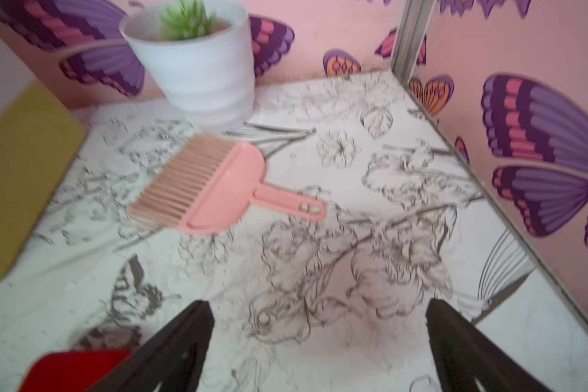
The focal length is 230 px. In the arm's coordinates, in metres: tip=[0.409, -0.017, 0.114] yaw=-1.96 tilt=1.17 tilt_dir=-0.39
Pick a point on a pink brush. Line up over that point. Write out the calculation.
Pink brush: at (204, 189)
Where the gripper would land: (317, 349)
Offset right in the image ≈ -0.123 m
Offset up in the image ≈ 0.130 m
Image right, in the arm's axes = (cos(yaw), sin(yaw)) = (cos(-1.96), sin(-1.96)) = (-0.379, -0.925)
Image up, in the arm's axes = (-sin(yaw), cos(yaw)) = (0.925, -0.379)
Move = offset right × image right + offset up × image up = -0.123 × (-0.379, -0.925) + 0.130 × (0.925, -0.379) = (0.167, 0.065) m
New position = tip + move = (0.409, -0.017) + (0.167, 0.065) = (0.576, 0.048) m
Length of the move = √(0.167² + 0.065²) = 0.179 m
Lined up before moving (within 0.02 m)? 0.179 ≥ 0.02, so no
